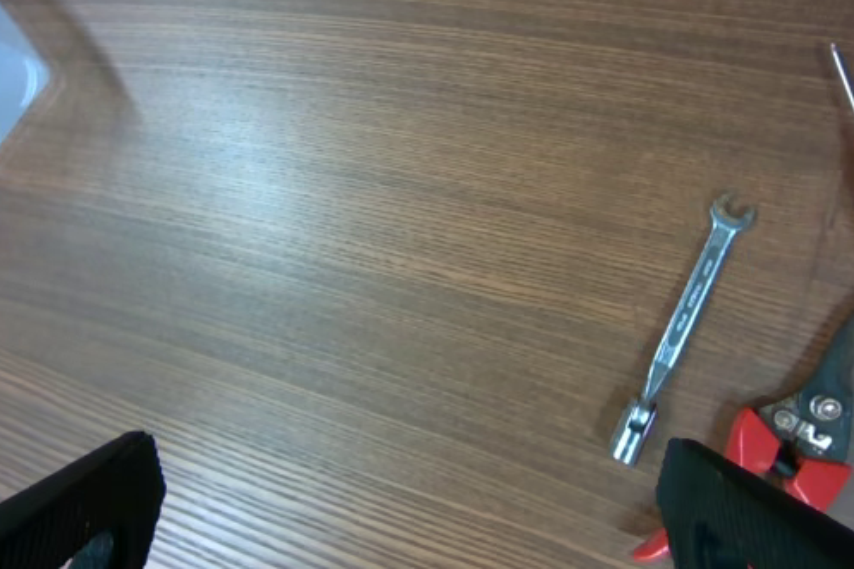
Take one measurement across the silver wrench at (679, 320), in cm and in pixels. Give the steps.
Actual size ≈ 13.8 cm
Edges: (614, 456), (731, 215)
Size in pixels = sqrt((731 - 614)^2 + (456 - 215)^2) = 268 px
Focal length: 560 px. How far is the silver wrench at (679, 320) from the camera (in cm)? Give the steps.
Distance from the camera = focal length * actual size / size in pixels = 560 * 13.8 / 268 = 28.8 cm
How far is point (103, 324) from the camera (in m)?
0.387
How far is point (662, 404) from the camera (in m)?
0.290
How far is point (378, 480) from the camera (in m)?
0.327
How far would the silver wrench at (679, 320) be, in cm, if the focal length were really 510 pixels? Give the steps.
Distance from the camera = focal length * actual size / size in pixels = 510 * 13.8 / 268 = 26.3 cm
